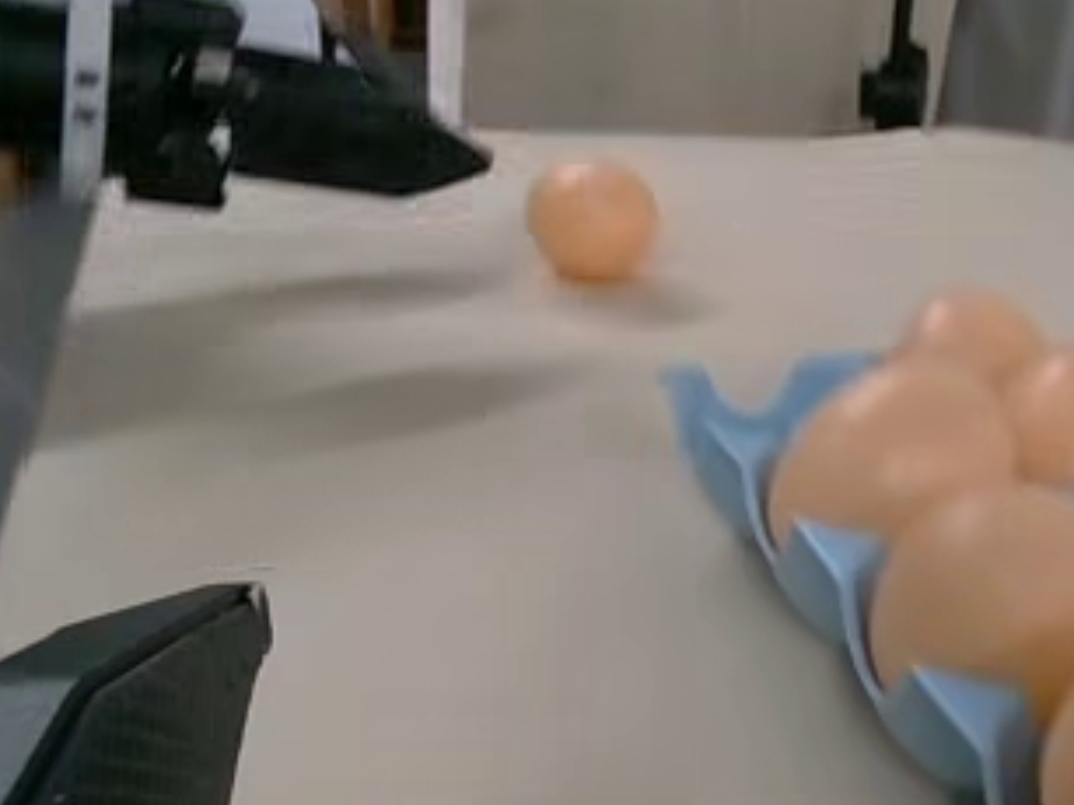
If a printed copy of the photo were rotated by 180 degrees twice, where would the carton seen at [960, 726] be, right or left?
Right.
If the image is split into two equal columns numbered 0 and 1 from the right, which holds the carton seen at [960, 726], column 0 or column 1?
Column 0.
